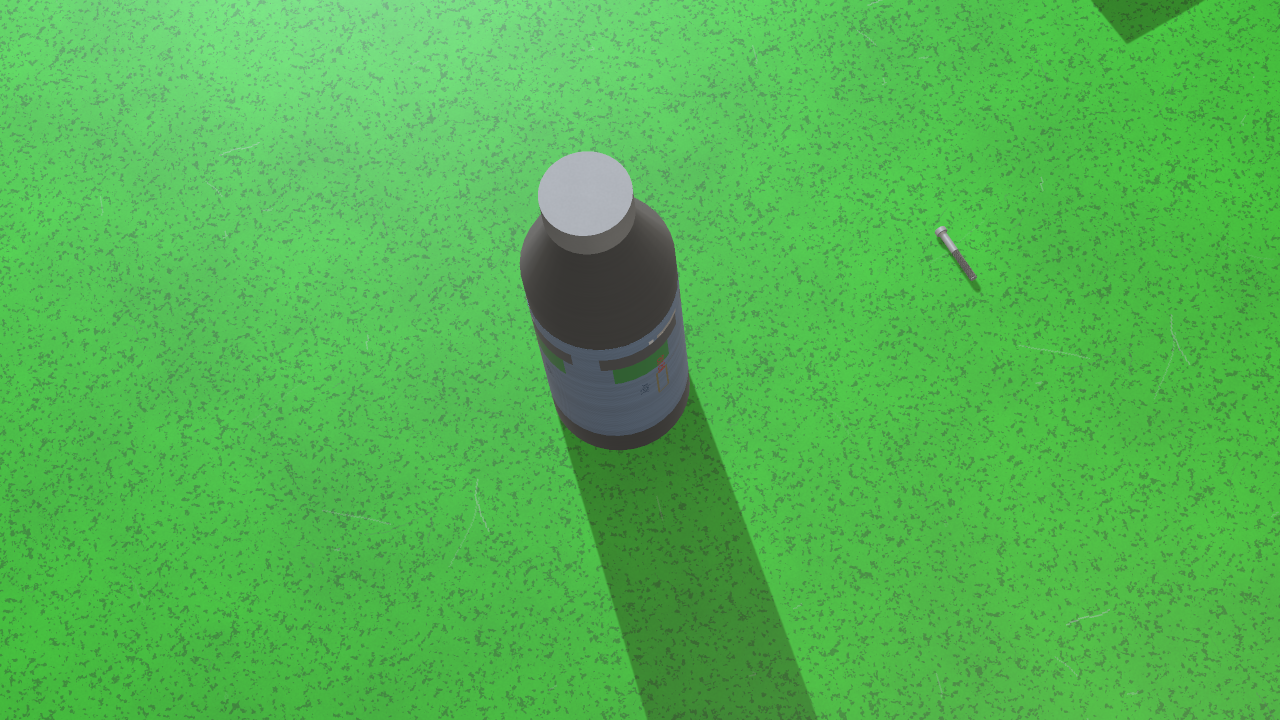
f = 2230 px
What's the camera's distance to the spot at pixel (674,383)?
About 80.4 cm.
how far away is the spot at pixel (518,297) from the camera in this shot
About 86.0 cm.
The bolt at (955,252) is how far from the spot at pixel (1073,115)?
About 7.8 cm.
